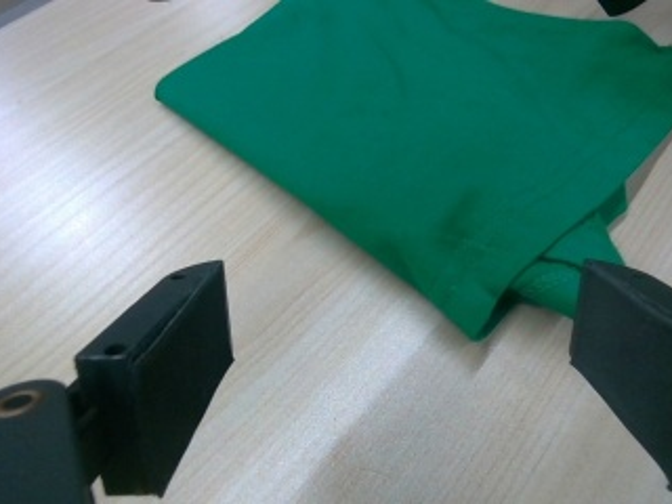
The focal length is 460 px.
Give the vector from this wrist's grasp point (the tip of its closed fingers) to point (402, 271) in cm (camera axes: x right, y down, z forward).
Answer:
(0.8, 0.0, 5.8)

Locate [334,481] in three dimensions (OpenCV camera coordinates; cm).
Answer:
(0.0, 7.0, 13.7)

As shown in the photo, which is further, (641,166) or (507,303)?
(641,166)

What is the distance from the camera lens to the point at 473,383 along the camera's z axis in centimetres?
14.5

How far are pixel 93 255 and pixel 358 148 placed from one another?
128mm

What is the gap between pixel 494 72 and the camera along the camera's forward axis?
0.735ft

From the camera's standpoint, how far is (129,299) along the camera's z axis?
0.629 ft

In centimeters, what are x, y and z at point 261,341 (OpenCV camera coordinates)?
(-2.7, 3.3, 16.9)

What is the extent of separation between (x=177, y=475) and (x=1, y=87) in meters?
0.297

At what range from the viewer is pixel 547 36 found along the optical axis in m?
0.233

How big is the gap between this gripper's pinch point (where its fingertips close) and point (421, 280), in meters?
0.055

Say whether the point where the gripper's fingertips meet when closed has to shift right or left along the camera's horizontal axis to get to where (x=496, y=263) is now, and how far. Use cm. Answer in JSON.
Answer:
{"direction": "right", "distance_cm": 4.1}

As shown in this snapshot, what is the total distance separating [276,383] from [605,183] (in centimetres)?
14.9

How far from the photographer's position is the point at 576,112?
19.9 centimetres

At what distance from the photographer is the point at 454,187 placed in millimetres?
187

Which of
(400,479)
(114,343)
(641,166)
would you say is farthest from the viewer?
(641,166)

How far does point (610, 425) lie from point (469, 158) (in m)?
0.116

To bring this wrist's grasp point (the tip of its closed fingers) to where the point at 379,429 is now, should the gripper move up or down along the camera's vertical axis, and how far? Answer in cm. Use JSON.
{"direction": "down", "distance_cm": 4.9}

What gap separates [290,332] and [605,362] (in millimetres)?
109

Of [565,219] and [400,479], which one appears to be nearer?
[400,479]

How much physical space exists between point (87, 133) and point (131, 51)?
0.261ft

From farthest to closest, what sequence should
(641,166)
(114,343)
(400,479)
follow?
(641,166) → (400,479) → (114,343)

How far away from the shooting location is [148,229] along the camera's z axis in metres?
0.212

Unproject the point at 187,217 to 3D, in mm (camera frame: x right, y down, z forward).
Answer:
(-67, -16, 212)

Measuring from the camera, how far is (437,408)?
14.3 cm

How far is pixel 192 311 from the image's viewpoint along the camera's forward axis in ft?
0.276
